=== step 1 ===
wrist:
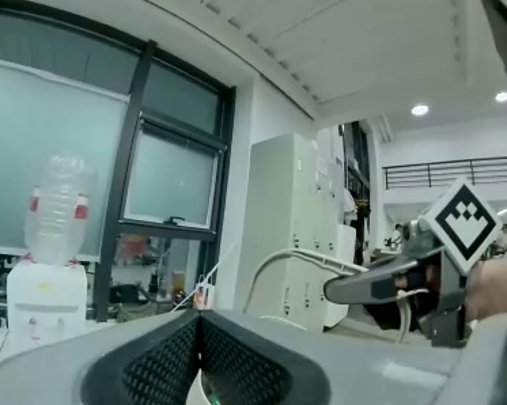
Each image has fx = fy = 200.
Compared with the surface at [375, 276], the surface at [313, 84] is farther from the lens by 7.5 ft.
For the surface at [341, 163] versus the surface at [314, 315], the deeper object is the surface at [341, 163].
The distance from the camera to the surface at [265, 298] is 4.6 ft.
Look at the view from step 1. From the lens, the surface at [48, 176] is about 1.7 ft away.
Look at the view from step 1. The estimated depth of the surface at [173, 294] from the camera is 5.6 ft.
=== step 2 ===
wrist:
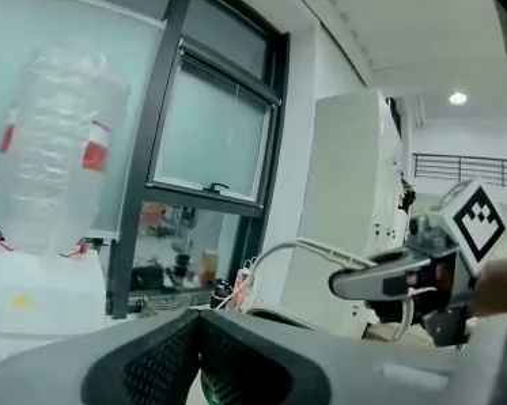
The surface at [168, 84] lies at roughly 3.0 ft from the camera.
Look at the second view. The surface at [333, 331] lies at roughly 3.5 ft from the camera.
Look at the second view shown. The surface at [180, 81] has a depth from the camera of 3.4 ft.
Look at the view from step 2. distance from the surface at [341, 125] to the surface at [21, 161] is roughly 4.8 ft
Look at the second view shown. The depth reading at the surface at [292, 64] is 5.2 ft.
